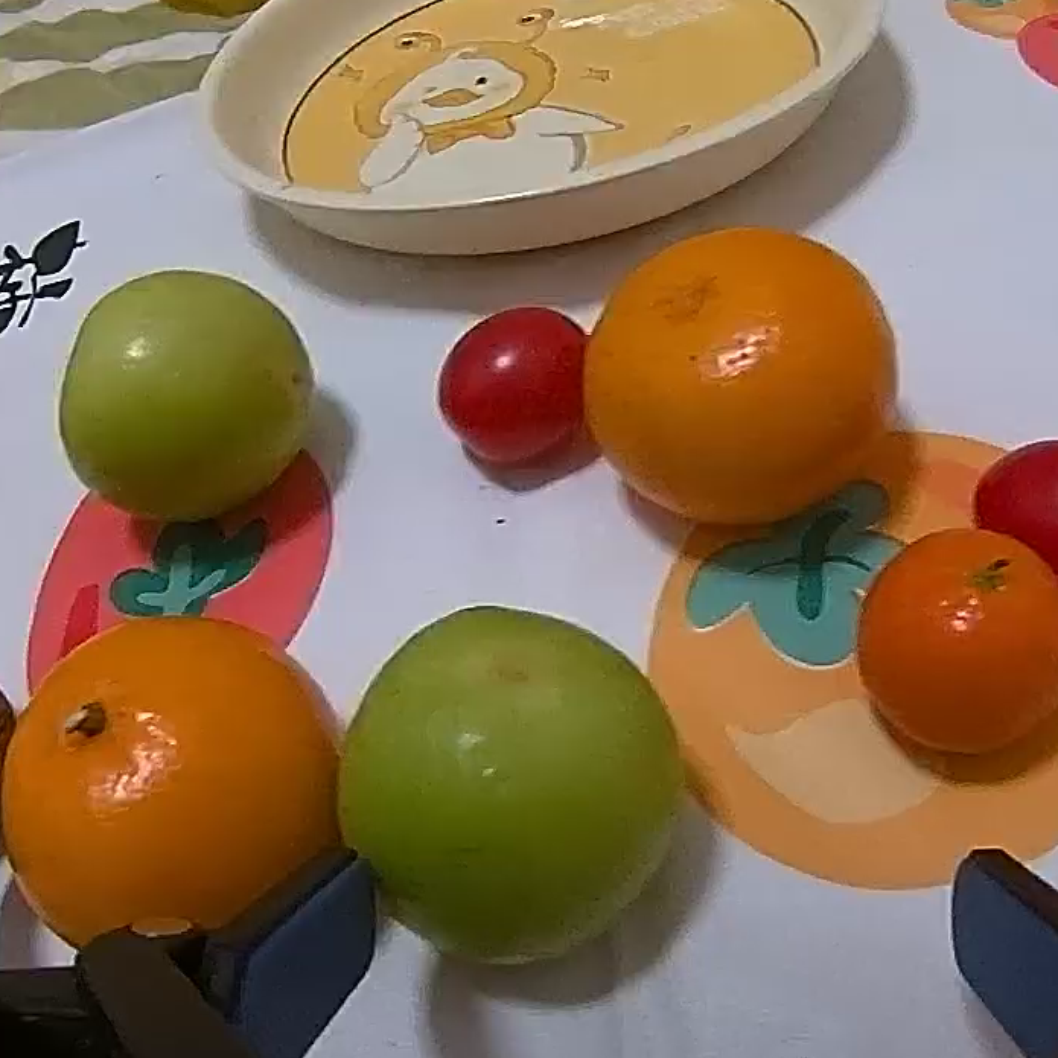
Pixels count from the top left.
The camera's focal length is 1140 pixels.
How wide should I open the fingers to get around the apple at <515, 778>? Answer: about 2.0 inches
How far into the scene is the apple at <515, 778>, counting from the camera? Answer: about 6.0 inches
